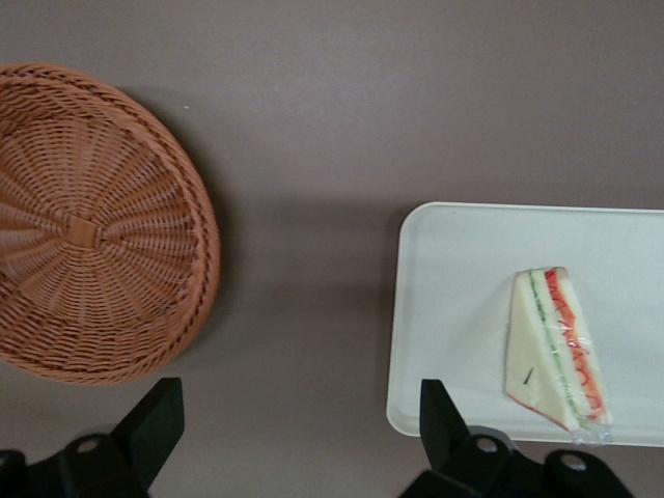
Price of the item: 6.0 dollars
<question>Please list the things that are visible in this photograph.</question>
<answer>Woven basket, white tray, wrapped sandwich, black gripper parts</answer>
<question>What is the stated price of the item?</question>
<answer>The stated price of the item is 6.0 dollars.</answer>
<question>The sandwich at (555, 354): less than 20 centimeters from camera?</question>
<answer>no</answer>
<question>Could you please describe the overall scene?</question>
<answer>A round, brown woven basket sits at the left on a plain grey surface, and a white tray lies at the right. A wedge-shaped sandwich in clear wrapping rests on the tray. Two black gripper parts extend into view from the bottom edge.</answer>
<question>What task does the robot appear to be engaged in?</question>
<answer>Possibly moving a food item</answer>
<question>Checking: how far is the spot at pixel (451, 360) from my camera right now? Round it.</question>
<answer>roughly 43 centimeters</answer>
